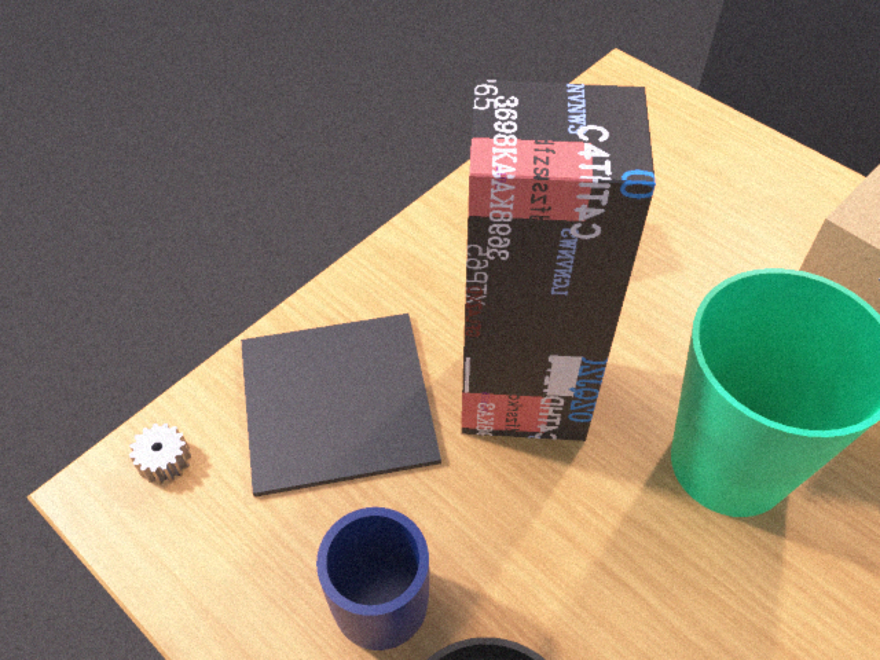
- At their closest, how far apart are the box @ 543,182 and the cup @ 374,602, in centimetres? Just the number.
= 7.9
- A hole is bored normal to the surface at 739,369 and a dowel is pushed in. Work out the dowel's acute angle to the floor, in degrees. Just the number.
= 7
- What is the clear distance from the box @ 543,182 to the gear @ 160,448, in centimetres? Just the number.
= 15.1
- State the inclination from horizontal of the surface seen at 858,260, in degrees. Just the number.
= 90
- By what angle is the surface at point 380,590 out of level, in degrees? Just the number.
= 0
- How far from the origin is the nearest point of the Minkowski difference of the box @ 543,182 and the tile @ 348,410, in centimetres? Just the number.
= 1.4
